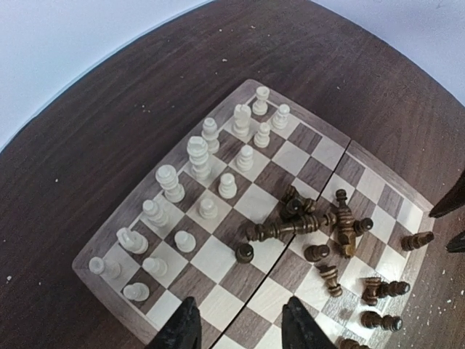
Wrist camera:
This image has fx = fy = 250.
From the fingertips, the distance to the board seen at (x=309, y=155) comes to 7.2 inches.
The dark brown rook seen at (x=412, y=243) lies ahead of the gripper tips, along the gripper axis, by 3.6 inches.
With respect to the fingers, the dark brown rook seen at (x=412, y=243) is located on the right.
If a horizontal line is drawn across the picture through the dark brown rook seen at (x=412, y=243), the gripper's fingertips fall below it.
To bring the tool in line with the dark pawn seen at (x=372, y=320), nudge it right.
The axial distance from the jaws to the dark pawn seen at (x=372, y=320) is 1.6 inches.
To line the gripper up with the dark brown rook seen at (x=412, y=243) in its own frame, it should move 6.7 inches right and 1.9 inches down.
